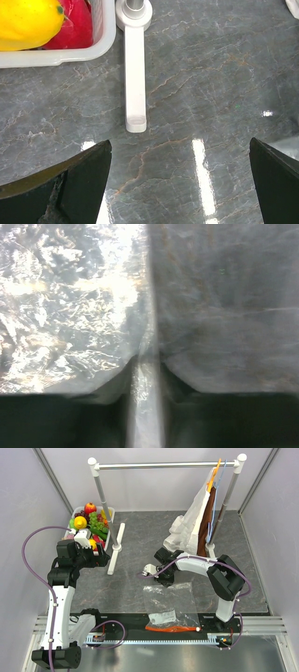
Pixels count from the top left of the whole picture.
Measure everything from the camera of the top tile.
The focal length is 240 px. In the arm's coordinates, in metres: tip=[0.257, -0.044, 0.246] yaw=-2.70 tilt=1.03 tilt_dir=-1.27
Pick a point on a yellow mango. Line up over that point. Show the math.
Yellow mango: at (19, 13)
Going straight down, the gripper lands at: (147, 147)
Offset right in the picture ≈ -0.125 m
Offset up in the picture ≈ 0.114 m
Picture right, in the arm's axes = (cos(yaw), sin(yaw)) = (cos(-2.70), sin(-2.70)) = (-0.904, -0.427)
Picture up, in the arm's axes = (-sin(yaw), cos(yaw)) = (0.427, -0.904)
Move = offset right × picture right + offset up × picture up = -0.125 × (-0.904, -0.427) + 0.114 × (0.427, -0.904) = (0.162, -0.050) m
Goal = tip + move = (0.257, -0.044) + (0.162, -0.050) = (0.419, -0.094) m
Distance to move = √(0.162² + (-0.050)²) = 0.170 m
Lined up to begin with (within 0.02 m)? 0.170 ≥ 0.02, so no
